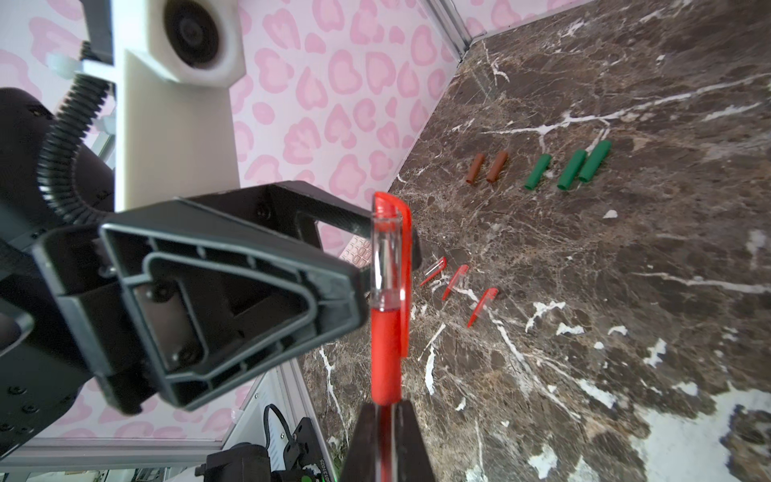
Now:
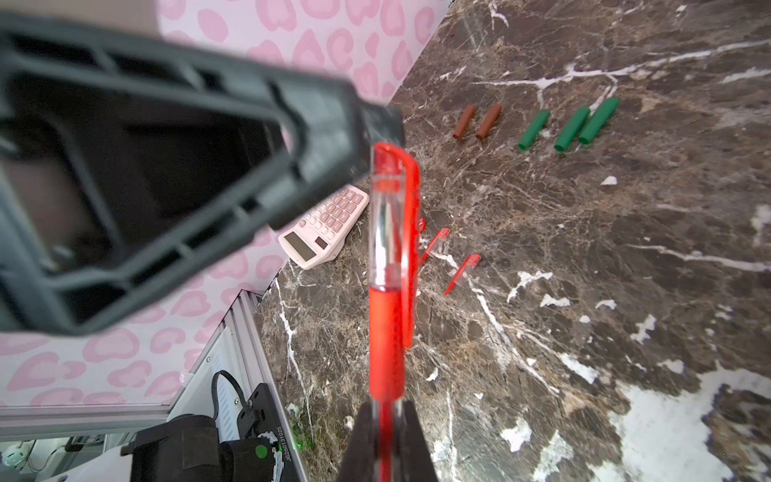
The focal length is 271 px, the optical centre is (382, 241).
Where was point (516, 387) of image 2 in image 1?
[539, 414]
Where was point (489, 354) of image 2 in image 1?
[512, 382]
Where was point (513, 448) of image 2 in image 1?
[541, 475]
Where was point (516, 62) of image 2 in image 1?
[518, 113]
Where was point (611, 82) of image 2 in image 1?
[604, 125]
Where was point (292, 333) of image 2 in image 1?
[330, 368]
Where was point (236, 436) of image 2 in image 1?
[283, 468]
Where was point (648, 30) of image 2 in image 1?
[633, 78]
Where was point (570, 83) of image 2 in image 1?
[567, 128]
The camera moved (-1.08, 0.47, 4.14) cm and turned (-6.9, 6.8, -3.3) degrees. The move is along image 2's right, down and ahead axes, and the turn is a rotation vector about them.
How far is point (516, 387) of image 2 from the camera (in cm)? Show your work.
In image 1: (539, 414)
Lens distortion: small, but non-square pixels can throw off triangulation
Depth ~ 22.2 cm
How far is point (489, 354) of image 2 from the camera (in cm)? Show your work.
In image 1: (512, 382)
Lens distortion: small, but non-square pixels can throw off triangulation
Depth ~ 24.3 cm
